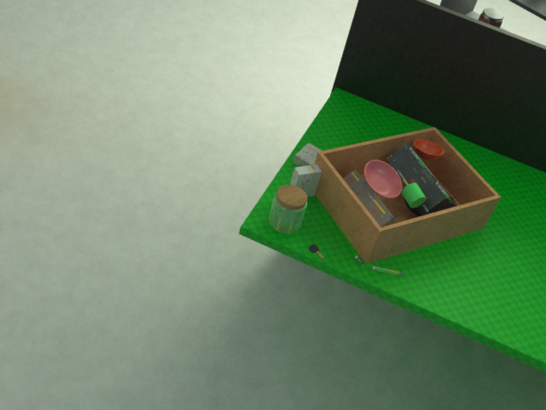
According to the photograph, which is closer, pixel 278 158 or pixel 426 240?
pixel 426 240

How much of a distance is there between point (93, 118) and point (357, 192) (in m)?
1.664

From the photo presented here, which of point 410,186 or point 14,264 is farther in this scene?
point 14,264

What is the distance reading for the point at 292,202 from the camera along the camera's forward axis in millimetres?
1871

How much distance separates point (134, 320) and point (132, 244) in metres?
0.345

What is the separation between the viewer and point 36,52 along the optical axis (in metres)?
3.529

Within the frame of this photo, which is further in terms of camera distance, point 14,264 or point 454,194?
point 14,264

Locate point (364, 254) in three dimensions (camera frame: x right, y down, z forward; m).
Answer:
(0.231, 0.123, 1.909)

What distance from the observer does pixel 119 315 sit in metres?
2.574

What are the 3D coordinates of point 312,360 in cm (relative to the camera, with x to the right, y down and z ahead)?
(13.5, 53.1, 259.2)

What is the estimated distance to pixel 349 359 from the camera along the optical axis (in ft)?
8.616

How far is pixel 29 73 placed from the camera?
3.412 metres

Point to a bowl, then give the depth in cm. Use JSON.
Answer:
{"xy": [427, 149], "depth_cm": 215.1}

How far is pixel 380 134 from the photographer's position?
231.0 centimetres

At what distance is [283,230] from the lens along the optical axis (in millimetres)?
1919

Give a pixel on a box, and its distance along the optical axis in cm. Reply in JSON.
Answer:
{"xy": [421, 177], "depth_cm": 203.9}

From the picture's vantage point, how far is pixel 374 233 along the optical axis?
1853mm

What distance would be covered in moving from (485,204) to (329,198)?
1.339ft

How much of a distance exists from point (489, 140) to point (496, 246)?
430 mm
